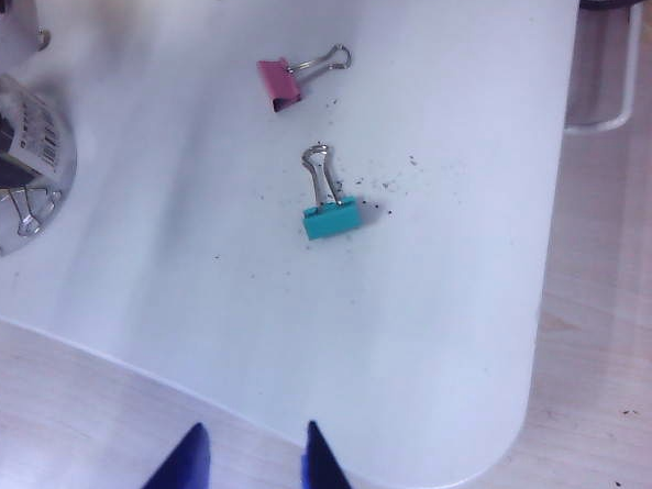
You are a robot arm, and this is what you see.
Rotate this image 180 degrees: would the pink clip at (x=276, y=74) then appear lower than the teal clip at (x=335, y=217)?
Yes.
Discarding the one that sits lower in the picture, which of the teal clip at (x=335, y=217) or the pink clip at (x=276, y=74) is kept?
The pink clip.
